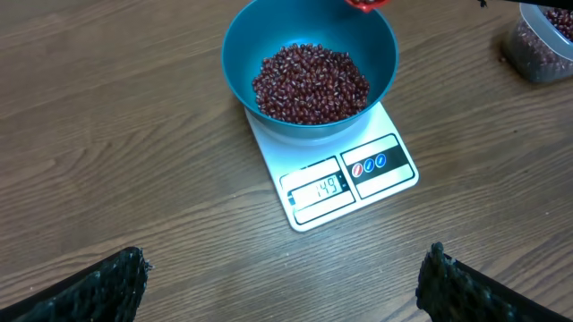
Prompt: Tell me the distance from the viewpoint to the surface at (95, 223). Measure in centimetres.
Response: approx. 32.8 centimetres

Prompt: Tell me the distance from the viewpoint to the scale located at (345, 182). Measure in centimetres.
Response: approx. 31.7 centimetres

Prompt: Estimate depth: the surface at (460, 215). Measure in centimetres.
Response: approx. 31.8 centimetres

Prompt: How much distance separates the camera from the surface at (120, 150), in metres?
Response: approx. 0.359 metres

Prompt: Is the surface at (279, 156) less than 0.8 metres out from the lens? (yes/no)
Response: yes

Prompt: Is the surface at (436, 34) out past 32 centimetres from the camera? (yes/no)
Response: yes

